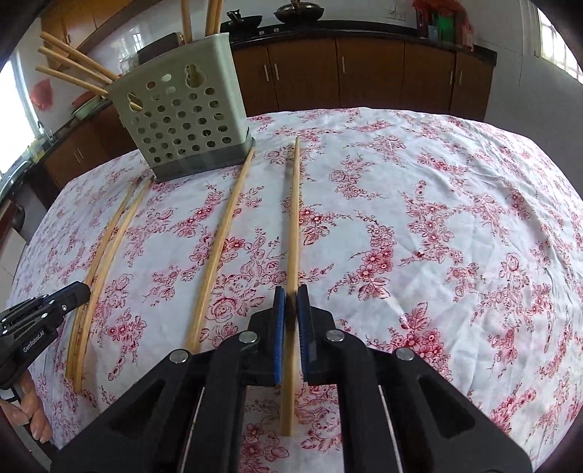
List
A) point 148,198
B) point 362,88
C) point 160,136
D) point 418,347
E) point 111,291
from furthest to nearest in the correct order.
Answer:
point 362,88, point 148,198, point 160,136, point 111,291, point 418,347

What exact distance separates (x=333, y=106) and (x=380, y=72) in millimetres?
363

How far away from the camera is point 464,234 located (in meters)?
0.132

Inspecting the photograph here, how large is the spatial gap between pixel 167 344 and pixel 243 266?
73 millimetres

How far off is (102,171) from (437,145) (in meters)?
0.558

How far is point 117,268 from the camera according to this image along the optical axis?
0.156 meters

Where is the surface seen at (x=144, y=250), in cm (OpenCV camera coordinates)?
(-12.6, 1.3, 16.5)

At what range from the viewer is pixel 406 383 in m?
0.051

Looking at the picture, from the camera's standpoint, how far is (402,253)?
0.435 feet

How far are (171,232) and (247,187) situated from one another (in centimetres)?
7.8

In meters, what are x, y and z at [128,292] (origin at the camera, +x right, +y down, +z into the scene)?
(-0.129, 0.045, 0.139)

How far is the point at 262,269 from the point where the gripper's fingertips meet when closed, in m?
0.027

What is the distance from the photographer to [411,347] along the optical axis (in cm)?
9.6

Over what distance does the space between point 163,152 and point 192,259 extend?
0.136 m

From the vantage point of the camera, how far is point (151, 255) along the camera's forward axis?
0.160 m

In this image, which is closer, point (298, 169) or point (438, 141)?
point (298, 169)

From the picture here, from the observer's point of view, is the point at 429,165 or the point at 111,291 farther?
the point at 429,165

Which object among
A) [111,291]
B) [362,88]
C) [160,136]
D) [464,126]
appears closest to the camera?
[111,291]

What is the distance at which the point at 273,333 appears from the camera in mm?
81

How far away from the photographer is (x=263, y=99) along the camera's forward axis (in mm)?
1120

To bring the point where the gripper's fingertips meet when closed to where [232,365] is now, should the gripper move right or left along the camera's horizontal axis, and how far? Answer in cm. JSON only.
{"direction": "left", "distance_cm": 2.0}

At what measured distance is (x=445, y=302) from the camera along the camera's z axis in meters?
0.106

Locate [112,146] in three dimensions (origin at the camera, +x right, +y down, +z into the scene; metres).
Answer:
(-1.419, -0.716, 1.250)

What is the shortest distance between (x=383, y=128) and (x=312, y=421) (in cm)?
29.7

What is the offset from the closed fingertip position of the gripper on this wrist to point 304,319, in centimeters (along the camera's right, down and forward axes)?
(0.5, -0.2, -4.0)

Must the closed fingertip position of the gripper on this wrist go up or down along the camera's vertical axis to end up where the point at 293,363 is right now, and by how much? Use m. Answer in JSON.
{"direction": "down", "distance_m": 0.028}

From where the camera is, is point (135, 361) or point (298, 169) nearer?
point (135, 361)
